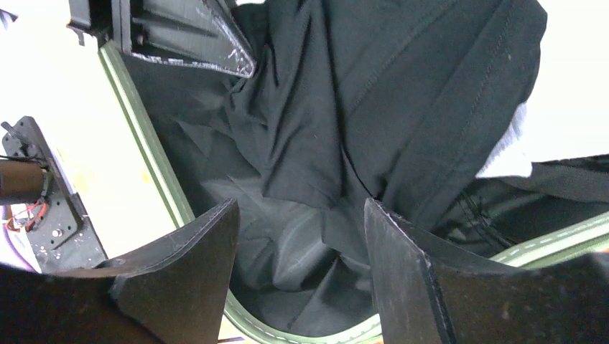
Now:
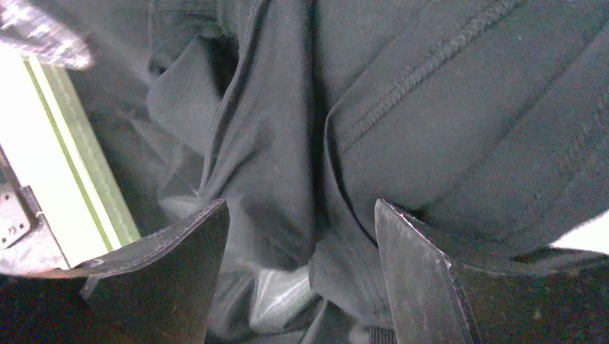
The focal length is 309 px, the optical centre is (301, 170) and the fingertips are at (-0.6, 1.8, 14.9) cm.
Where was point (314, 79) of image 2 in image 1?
[332, 70]
